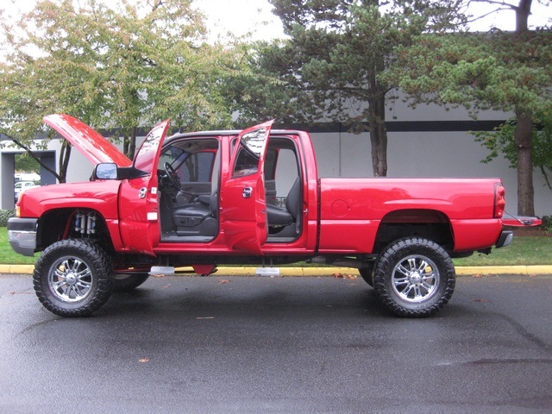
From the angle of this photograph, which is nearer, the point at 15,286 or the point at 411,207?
the point at 411,207

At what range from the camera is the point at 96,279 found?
241 inches

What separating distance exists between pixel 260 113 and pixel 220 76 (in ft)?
5.96

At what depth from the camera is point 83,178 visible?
18406 millimetres

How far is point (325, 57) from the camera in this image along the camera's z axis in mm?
13609

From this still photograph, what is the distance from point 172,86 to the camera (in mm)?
12039

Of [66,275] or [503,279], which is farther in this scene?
[503,279]

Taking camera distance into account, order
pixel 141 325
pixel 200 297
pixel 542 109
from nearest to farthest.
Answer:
1. pixel 141 325
2. pixel 200 297
3. pixel 542 109

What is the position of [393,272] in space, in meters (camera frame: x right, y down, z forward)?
(1.32, 0.74, 6.13)

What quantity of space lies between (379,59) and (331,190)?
777 cm

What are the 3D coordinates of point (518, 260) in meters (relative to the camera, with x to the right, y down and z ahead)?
(4.18, 0.93, 9.43)

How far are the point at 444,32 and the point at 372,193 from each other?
8156 mm

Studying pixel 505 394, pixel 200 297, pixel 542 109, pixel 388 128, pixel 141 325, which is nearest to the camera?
pixel 505 394

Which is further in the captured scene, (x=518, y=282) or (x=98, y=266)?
(x=518, y=282)

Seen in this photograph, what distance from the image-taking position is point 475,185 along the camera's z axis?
612 centimetres

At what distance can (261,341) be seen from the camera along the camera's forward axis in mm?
5398

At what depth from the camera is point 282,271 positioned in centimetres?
895

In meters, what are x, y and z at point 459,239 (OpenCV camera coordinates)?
(2.05, 0.36, 6.13)

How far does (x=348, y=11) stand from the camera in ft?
43.5

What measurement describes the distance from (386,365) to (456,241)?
6.72ft

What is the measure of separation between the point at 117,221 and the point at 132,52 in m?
6.67

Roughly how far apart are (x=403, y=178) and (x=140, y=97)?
8.83m

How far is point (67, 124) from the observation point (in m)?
6.30
